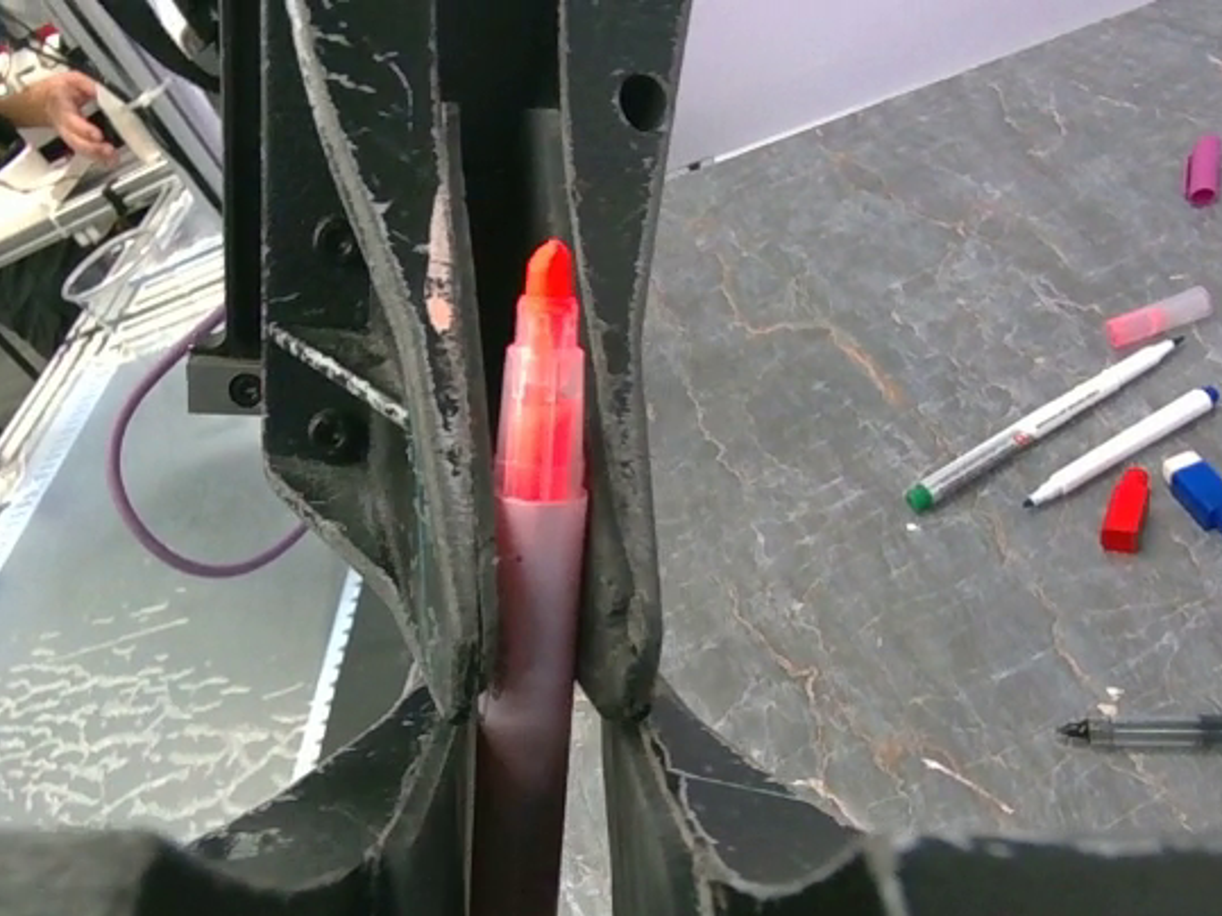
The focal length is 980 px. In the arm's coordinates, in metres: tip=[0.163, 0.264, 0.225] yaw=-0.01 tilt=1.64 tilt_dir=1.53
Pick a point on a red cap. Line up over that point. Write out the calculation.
Red cap: at (1121, 531)
Where the gripper would land: (542, 657)
Gap right in the image ≈ 0.143 m
Gap up in the image ≈ 0.159 m
Image right, in the arm's axes = (cos(yaw), sin(yaw)) = (cos(-0.01), sin(-0.01)) = (1.000, -0.010)
Image up, in the arm's axes = (-sin(yaw), cos(yaw)) = (0.010, 1.000)
Move = gap right · image right + gap up · image up = 0.143 · (1.000, -0.010) + 0.159 · (0.010, 1.000) = (0.145, 0.158) m
Target = tip + move = (0.163, 0.264) + (0.145, 0.158) = (0.308, 0.422) m
Distance to move = √(0.145² + 0.158²) = 0.214 m
Lined up before the move (within 0.02 m)? 0.214 ≥ 0.02, so no
